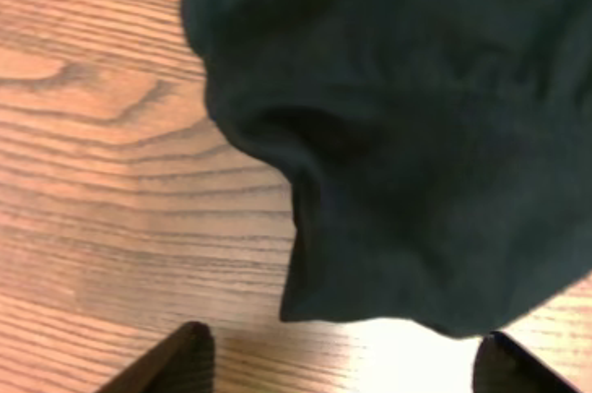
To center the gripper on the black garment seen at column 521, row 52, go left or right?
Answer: right
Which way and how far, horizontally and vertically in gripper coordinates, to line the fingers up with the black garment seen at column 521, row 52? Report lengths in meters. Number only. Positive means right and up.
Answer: (0.062, 0.025)
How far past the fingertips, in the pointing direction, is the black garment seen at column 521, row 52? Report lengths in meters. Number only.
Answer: 0.116
